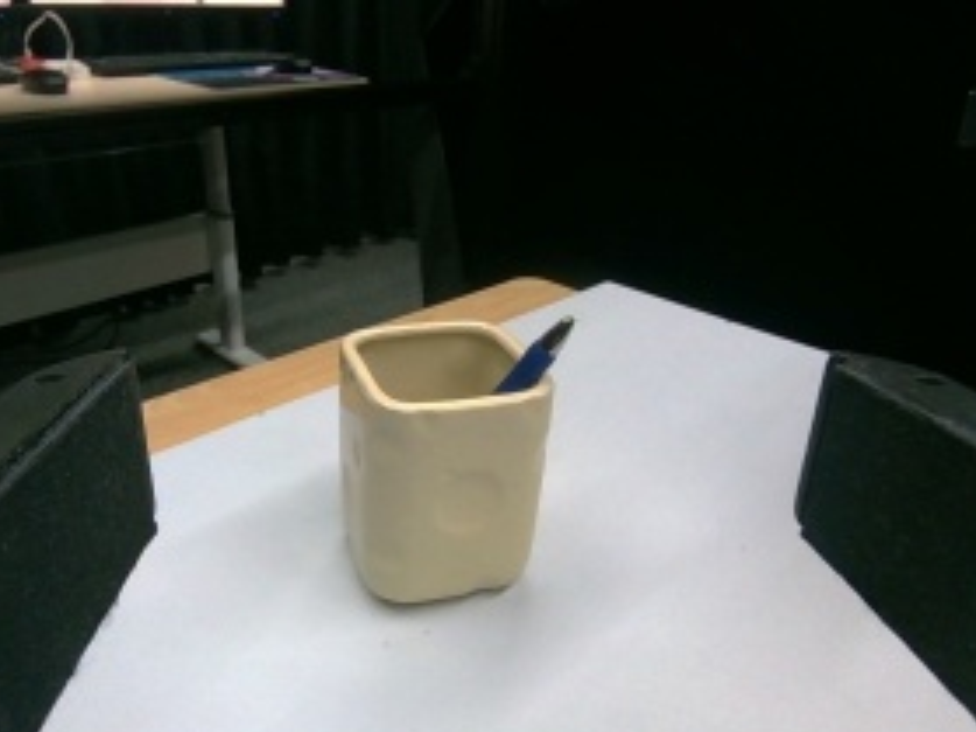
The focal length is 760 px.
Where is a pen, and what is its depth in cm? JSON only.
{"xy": [540, 355], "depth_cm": 31.4}
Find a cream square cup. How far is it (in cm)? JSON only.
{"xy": [442, 439], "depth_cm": 30.1}
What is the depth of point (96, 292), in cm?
174.2
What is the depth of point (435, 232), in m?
1.591
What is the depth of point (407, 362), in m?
0.368
